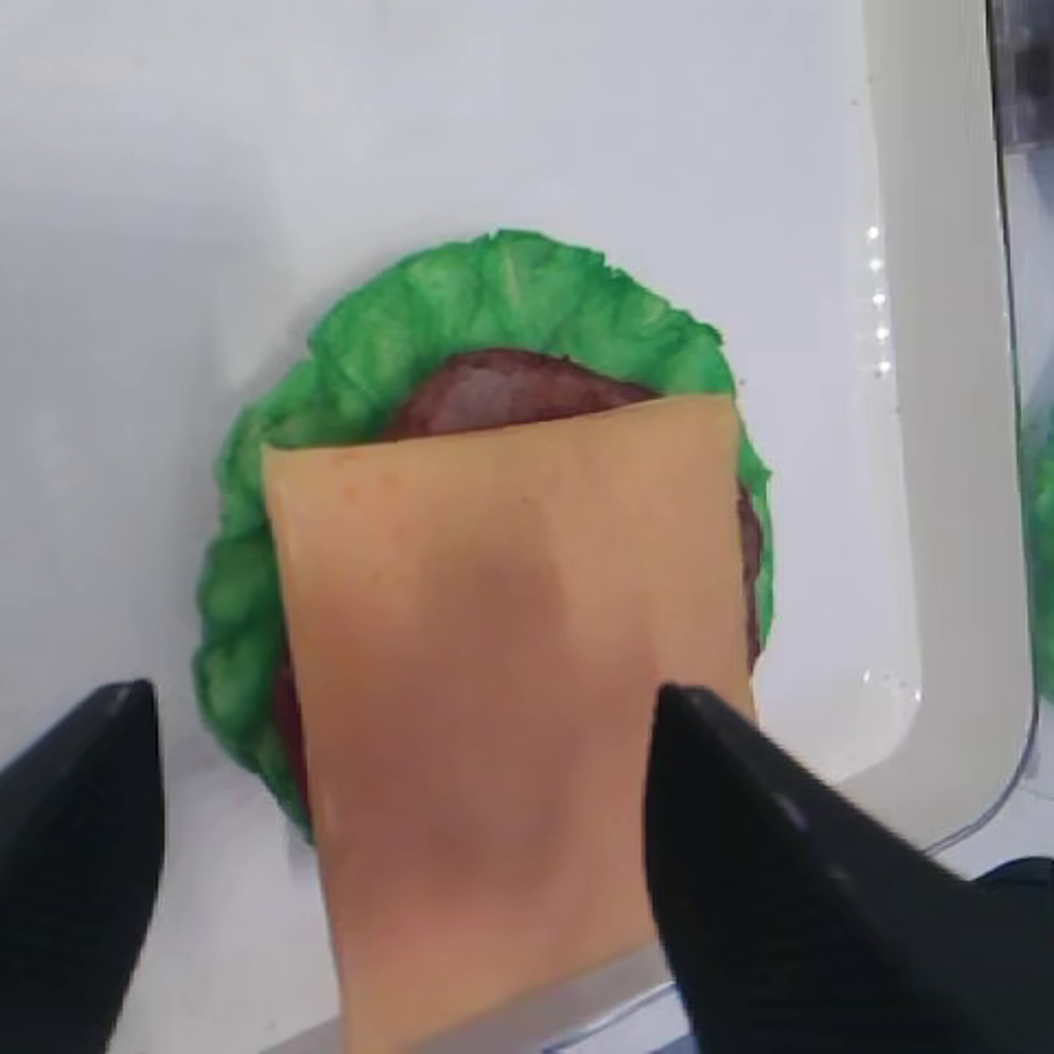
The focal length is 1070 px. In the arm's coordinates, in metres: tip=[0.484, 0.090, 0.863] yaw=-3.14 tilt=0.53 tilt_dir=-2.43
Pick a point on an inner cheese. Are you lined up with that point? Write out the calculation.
Inner cheese: pixel (497, 591)
Spot straight below the gripper: (318, 677)
Error right in the picture ≈ 0.028 m
Error up in the picture ≈ 0.011 m
Picture right, in the arm's axes = (cos(yaw), sin(yaw)) = (cos(-3.14), sin(-3.14)) = (-1.000, -0.002)
Picture up, in the arm's axes = (-sin(yaw), cos(yaw)) = (0.002, -1.000)
Move = error right × picture right + error up × picture up = 0.028 × (-1.000, -0.002) + 0.011 × (0.002, -1.000) = (-0.028, -0.011) m
Goal = tip + move = (0.484, 0.090) + (-0.028, -0.011) = (0.456, 0.079) m
Length of the move = √((-0.028)² + (-0.011)²) = 0.030 m
Lined up (within 0.02 m)? 0.030 ≥ 0.02, so no
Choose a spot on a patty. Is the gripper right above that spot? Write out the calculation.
Patty: pixel (488, 389)
Spot straight below the gripper: (318, 677)
Error right in the picture ≈ 0.031 m
Error up in the picture ≈ 0.041 m
Picture right, in the arm's axes = (cos(yaw), sin(yaw)) = (cos(-3.14), sin(-3.14)) = (-1.000, -0.002)
Picture up, in the arm's axes = (-sin(yaw), cos(yaw)) = (0.002, -1.000)
Move = error right × picture right + error up × picture up = 0.031 × (-1.000, -0.002) + 0.041 × (0.002, -1.000) = (-0.031, -0.041) m
Goal = tip + move = (0.484, 0.090) + (-0.031, -0.041) = (0.453, 0.049) m
Length of the move = √((-0.031)² + (-0.041)²) = 0.051 m
Lined up (within 0.02 m)? 0.051 ≥ 0.02, so no
